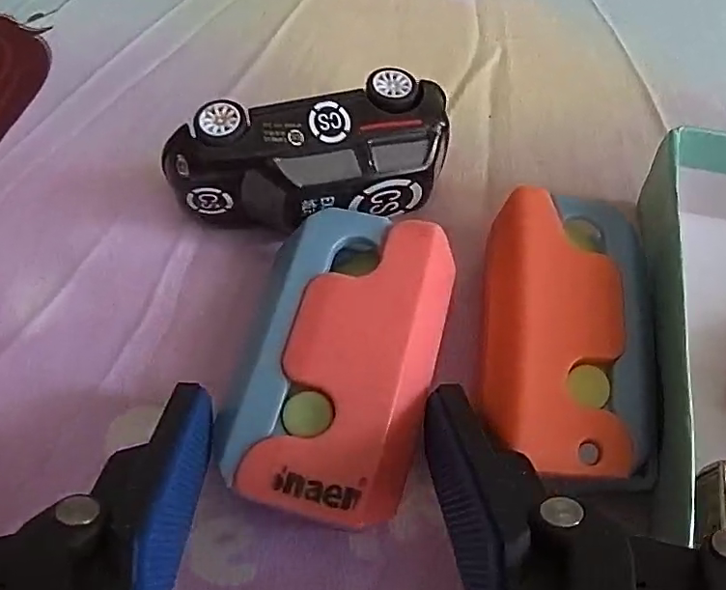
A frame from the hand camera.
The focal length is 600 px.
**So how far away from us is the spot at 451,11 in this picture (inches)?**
It's about 8.1 inches away.

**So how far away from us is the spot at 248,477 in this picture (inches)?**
It's about 4.4 inches away.

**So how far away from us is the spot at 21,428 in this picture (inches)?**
It's about 5.0 inches away.

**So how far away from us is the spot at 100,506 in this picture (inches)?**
It's about 3.0 inches away.

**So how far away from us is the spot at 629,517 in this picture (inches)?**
It's about 4.5 inches away.

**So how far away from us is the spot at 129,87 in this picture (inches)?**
It's about 7.2 inches away.

